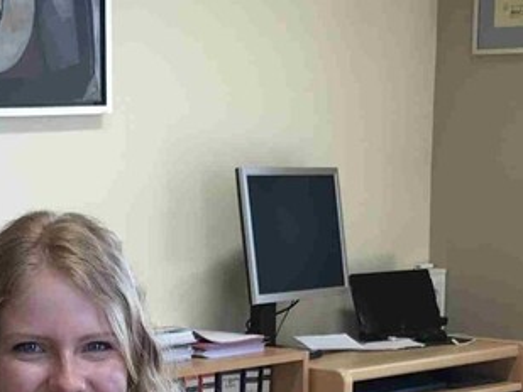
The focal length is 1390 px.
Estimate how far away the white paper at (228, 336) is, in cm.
363.2
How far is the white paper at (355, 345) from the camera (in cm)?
400.0
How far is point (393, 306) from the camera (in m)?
4.289
